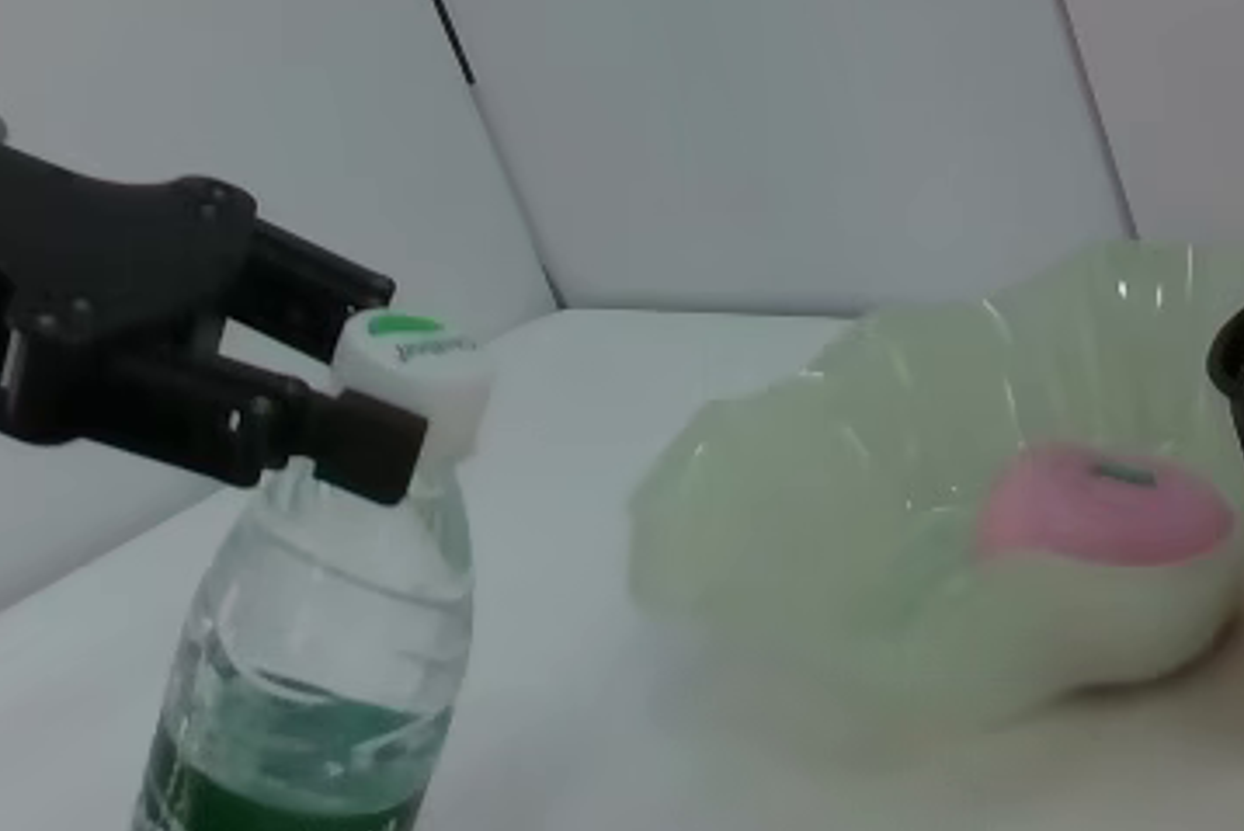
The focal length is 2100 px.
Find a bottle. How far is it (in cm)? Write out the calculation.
Pixel: (328, 631)
Edges: (176, 671), (439, 750)
Size in the image = sqrt((439 - 176)^2 + (750 - 671)^2) = 275 px
Actual size ≈ 5.6 cm
Distance = focal length * actual size / size in the image = 2100 * 5.6 / 275 = 42.8 cm
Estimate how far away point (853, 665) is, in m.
0.502
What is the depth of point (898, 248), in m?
0.819
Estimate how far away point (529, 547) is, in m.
0.743
